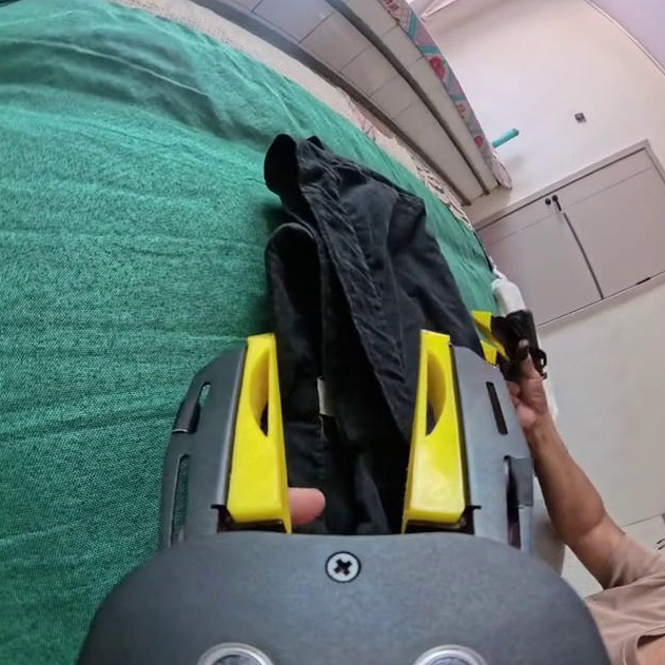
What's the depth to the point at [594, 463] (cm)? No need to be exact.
Approximately 207cm

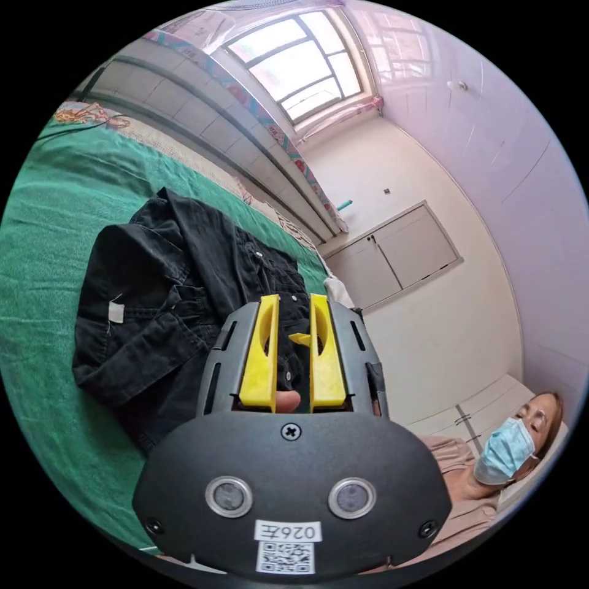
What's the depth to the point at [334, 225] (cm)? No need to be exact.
Approximately 269cm

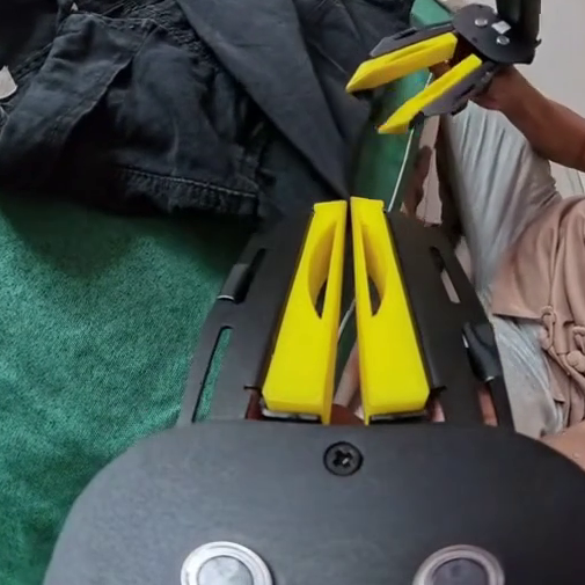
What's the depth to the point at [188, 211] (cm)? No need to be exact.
Approximately 23cm

